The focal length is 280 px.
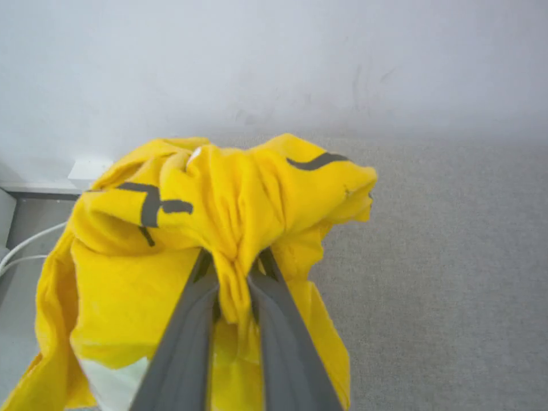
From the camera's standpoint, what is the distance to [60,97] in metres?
0.44

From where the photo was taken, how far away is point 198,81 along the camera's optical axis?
0.39 m

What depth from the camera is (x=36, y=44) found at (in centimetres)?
35.5

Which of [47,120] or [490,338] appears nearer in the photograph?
[490,338]

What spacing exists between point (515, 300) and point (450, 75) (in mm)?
265

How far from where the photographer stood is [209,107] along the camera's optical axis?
1.436 feet

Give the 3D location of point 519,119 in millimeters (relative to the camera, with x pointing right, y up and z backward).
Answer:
(332, 117, -400)

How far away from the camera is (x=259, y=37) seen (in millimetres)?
332

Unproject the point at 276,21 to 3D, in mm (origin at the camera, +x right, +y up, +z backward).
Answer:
(3, 208, -313)

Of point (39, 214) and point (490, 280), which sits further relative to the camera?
point (39, 214)

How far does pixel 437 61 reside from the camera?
341 millimetres

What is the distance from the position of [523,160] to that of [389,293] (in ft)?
0.73

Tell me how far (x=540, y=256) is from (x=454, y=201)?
0.08 meters

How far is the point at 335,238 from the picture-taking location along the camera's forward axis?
25.6 centimetres

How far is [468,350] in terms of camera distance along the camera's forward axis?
207mm

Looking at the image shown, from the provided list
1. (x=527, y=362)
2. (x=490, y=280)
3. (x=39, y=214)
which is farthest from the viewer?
(x=39, y=214)

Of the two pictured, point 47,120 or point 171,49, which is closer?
point 171,49

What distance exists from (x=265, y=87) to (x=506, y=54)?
0.28 m

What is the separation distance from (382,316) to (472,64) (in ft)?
1.02

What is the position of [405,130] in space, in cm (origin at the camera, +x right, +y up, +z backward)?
(19.6, 11.3, -44.0)

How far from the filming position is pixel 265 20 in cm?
31.4

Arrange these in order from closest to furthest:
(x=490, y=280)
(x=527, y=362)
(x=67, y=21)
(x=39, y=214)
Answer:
(x=527, y=362), (x=490, y=280), (x=67, y=21), (x=39, y=214)

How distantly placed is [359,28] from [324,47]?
0.04 m
